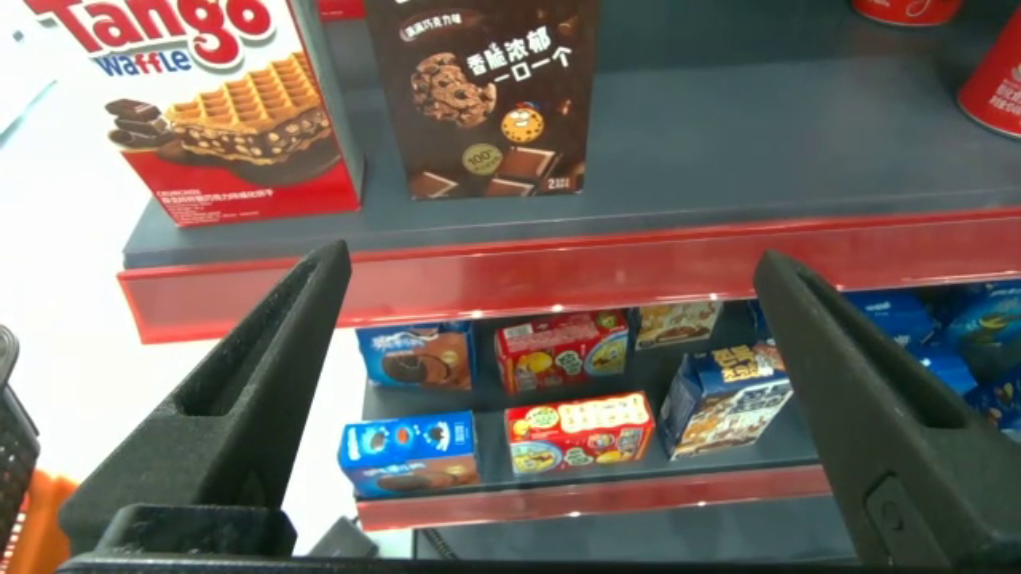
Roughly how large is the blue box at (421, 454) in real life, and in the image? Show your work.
True size ≈ 12.2 cm
Edges: (340, 462), (474, 449)
Size in pixels = √((474 - 340)² + (462 - 449)²) = 135 px
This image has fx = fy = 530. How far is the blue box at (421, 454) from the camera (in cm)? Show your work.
Depth = focal length · true size / size in pixels = 530 · 12.2 / 135 = 47.9 cm
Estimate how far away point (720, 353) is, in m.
0.453
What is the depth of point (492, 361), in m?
0.602
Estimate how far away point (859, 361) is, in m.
0.090
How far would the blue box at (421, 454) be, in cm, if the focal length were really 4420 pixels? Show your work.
Depth = focal length · true size / size in pixels = 4420 · 12.2 / 135 = 399.4 cm
